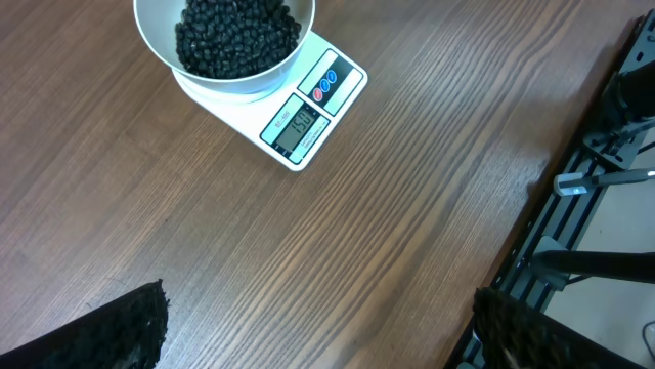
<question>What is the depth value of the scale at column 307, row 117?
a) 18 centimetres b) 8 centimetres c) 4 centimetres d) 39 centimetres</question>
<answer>d</answer>
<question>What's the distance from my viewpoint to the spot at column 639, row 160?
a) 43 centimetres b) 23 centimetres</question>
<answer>a</answer>
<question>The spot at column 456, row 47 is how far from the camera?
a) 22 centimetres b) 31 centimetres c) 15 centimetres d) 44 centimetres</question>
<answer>d</answer>
